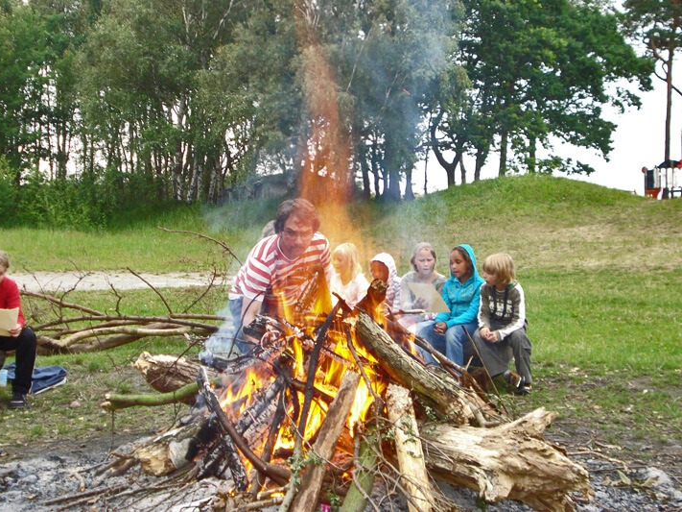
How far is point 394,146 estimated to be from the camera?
24215 millimetres

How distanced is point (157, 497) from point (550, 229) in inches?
744

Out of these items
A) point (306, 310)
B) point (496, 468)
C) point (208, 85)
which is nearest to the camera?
point (496, 468)

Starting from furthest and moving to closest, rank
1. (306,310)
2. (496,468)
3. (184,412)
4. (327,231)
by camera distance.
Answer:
(327,231)
(184,412)
(306,310)
(496,468)

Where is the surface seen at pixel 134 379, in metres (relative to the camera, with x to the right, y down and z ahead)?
(-1.95, 1.17, 7.13)

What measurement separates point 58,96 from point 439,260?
2160 centimetres

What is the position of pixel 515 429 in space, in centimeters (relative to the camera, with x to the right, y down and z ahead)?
(87, 86, 377)

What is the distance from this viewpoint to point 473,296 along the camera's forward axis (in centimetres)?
698

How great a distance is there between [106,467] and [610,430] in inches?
137

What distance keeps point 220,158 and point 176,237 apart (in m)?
6.15

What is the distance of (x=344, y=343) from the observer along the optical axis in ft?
13.2

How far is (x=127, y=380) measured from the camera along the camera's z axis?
23.2 feet

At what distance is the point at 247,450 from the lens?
3545 mm

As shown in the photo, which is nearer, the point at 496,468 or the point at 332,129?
the point at 496,468

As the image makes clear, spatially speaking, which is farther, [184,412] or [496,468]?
[184,412]

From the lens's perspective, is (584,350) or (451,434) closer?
(451,434)

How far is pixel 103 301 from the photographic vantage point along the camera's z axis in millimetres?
11752

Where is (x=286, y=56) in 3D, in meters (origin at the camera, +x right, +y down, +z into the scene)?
(-1.67, -6.08, 23.01)

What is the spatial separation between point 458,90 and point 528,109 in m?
6.89

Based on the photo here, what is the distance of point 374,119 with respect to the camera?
23205 mm

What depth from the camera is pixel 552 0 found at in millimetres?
31350

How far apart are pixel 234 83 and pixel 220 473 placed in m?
21.6

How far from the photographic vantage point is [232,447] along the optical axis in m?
3.62
